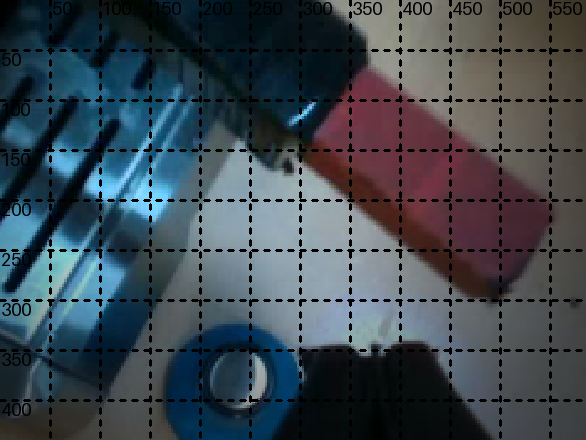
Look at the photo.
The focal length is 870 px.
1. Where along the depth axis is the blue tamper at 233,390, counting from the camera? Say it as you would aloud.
Twenty-seven centimetres
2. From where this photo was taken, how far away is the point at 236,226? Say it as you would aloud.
Thirty-five centimetres
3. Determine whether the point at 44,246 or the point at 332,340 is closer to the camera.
The point at 44,246
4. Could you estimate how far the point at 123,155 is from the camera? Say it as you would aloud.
Thirty centimetres
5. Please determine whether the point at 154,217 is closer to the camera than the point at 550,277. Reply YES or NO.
YES
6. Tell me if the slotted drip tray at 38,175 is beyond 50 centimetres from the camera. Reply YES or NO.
NO
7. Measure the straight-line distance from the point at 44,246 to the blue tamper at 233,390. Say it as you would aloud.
Eight centimetres
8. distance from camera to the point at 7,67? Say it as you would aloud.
Thirty centimetres
